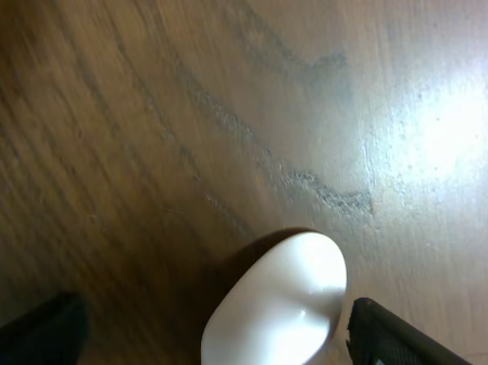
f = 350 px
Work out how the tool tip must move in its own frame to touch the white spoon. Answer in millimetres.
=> That's 16 millimeters to the right, 1 millimeter up and 1 millimeter forward.
